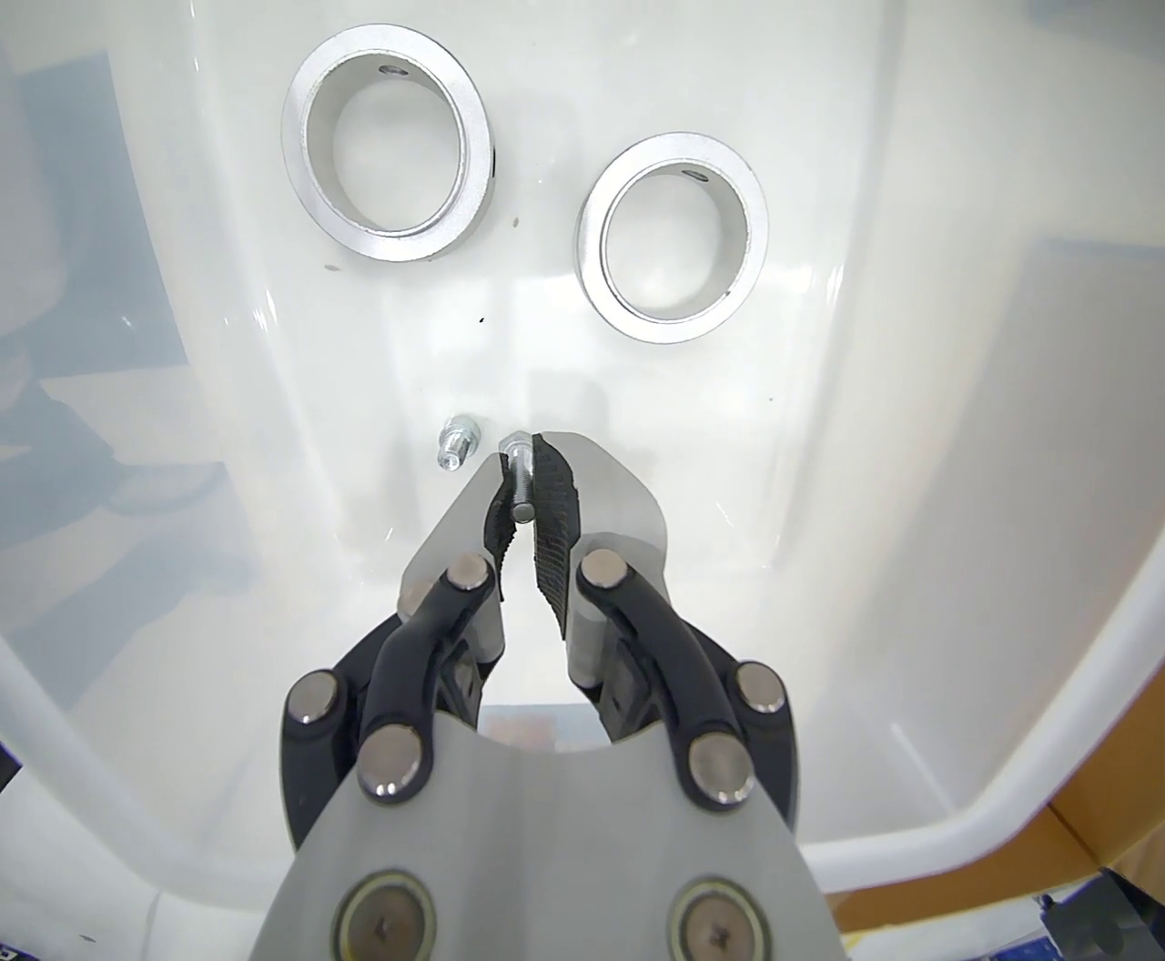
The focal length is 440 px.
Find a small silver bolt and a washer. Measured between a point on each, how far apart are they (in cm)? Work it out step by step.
Small silver bolt: pixel (459, 439), depth ≈ 13.9 cm
Washer: pixel (366, 55), depth ≈ 9.2 cm
Gap in the image plane ≈ 8.3 cm
Depth gap = 13.9 - 9.2 = 4.7 cm
Straight-line distance = sqrt(gap in the image plane^2 + depth gap^2) = sqrt(8.3^2 + 4.7^2) = 9.5 cm
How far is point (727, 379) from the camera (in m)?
0.142
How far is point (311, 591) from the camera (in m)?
0.176
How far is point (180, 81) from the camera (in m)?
0.102
